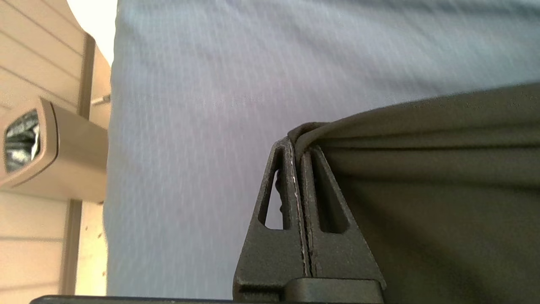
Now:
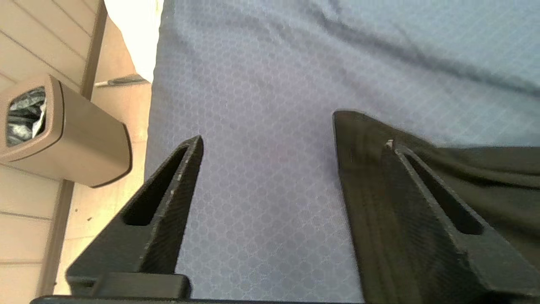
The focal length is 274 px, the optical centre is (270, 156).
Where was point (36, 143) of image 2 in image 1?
[31, 166]
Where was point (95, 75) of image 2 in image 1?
[90, 93]
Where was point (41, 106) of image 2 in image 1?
[35, 129]
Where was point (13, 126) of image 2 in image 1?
[12, 152]
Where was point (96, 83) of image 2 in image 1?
[92, 101]
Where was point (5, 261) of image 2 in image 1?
[22, 285]
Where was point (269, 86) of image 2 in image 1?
[218, 58]
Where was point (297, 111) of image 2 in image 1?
[249, 80]
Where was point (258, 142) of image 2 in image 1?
[209, 120]
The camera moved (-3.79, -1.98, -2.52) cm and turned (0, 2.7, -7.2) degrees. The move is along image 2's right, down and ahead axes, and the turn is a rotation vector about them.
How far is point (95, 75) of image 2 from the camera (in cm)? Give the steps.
Same point in image 1: (90, 93)
Lens distortion: small
With the camera's turn undone = (90, 93) rotated by (0, -2.7, 7.2) degrees = (81, 67)
Shift in x = 81 - 95 = -14 px
Pixels from centre = 81 - 270 = -189 px
Depth = (focal length * move right - pixels from centre * move ahead) / shift = (274 * (-3.79) - (-189) * (-2.52)) / (-14) = (-1038.46 - 476.28) / (-14) = -1514.74 / (-14) = 108.2 cm
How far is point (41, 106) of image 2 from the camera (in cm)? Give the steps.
Same point in image 1: (35, 129)
Lens distortion: small
With the camera's turn undone = (35, 129) rotated by (0, -2.7, 7.2) degrees = (17, 97)
Shift in x = 17 - 41 = -24 px
Pixels from centre = 17 - 270 = -253 px
Depth = (focal length * move right - pixels from centre * move ahead) / shift = (274 * (-3.79) - (-253) * (-2.52)) / (-24) = (-1038.46 - 637.56) / (-24) = -1676.02 / (-24) = 69.8 cm
